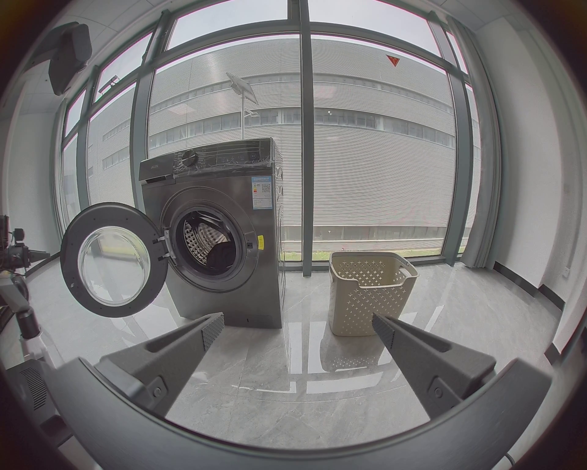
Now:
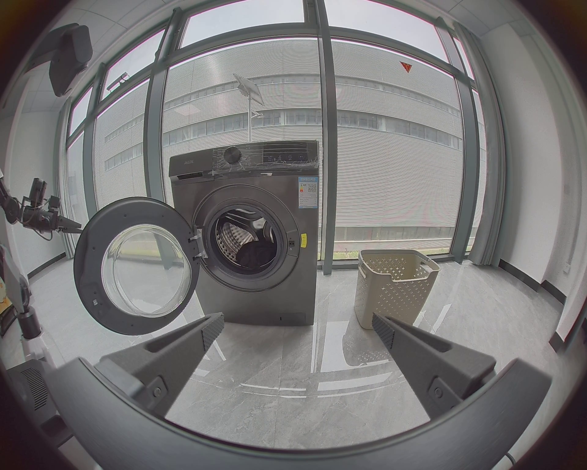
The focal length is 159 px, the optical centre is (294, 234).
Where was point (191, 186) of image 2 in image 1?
[157, 189]
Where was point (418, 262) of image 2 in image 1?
[397, 265]
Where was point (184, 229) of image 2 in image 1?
[149, 230]
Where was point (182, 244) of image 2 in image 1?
[147, 245]
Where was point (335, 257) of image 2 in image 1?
[315, 258]
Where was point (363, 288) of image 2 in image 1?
[332, 292]
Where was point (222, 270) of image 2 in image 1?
[189, 270]
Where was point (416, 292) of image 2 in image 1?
[390, 299]
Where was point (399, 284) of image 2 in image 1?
[369, 290]
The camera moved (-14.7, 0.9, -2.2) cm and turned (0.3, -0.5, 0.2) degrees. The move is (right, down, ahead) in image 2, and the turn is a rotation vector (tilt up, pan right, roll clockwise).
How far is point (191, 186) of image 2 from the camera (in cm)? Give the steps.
Match in image 1: (157, 189)
Lens distortion: too large to triangulate
Depth ≈ 52.1 cm
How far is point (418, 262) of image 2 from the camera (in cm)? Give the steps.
Match in image 1: (397, 265)
Lens distortion: too large to triangulate
Depth ≈ 72.8 cm
